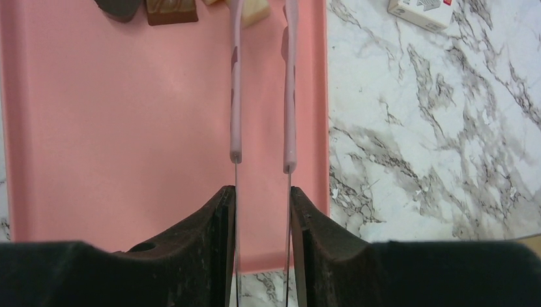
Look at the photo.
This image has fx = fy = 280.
depth to the surface at column 480, row 157 - 282 mm
the surface at column 259, row 72 depth from viewpoint - 226 mm
lens-to-surface at column 270, row 232 distance - 233 mm
